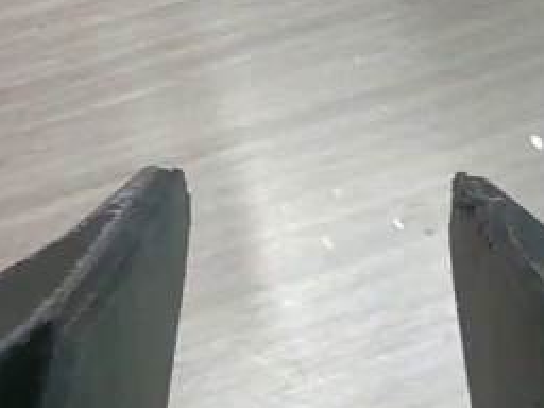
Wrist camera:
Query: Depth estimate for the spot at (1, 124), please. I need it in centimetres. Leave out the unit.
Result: 36.6
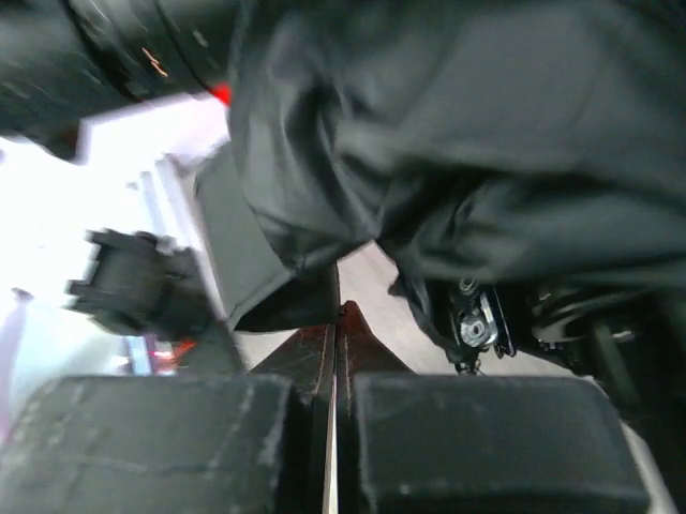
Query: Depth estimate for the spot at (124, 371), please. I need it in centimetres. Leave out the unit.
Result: 47.5
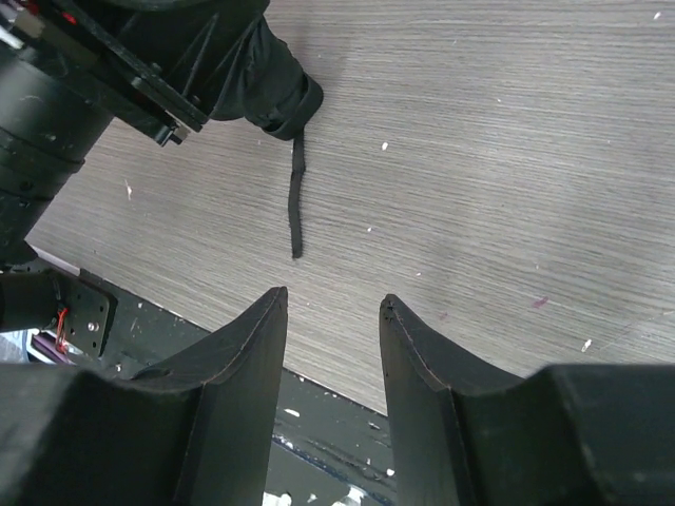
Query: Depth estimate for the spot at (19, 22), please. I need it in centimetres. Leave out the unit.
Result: 14.9
